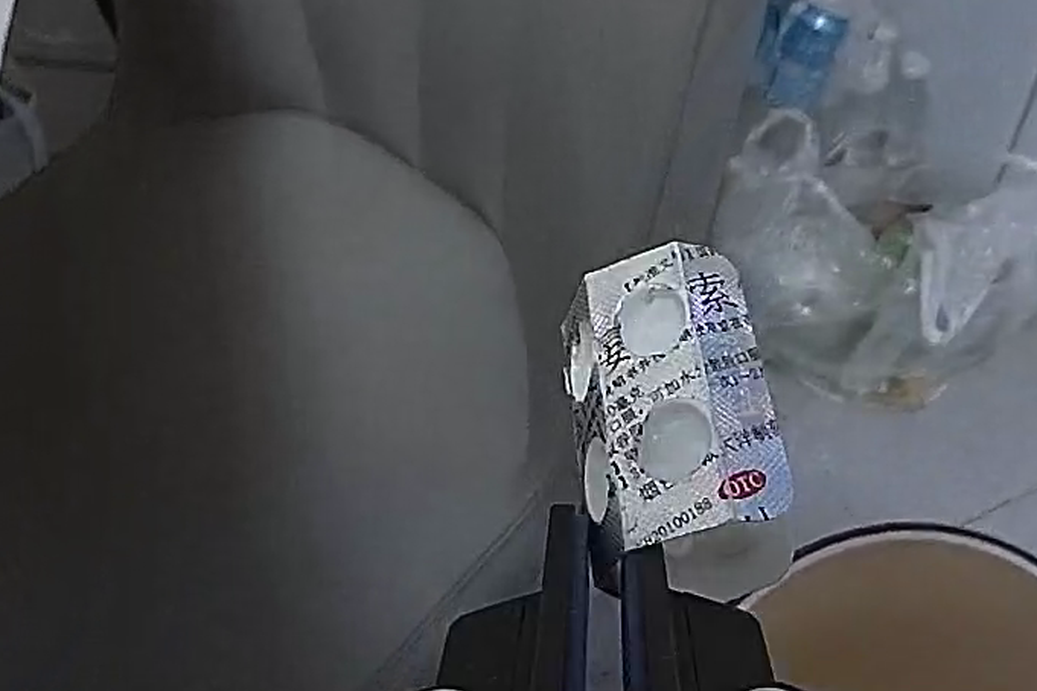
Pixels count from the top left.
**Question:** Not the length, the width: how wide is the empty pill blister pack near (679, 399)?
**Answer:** That'd be about 27mm.

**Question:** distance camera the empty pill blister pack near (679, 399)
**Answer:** I'd say 119mm.

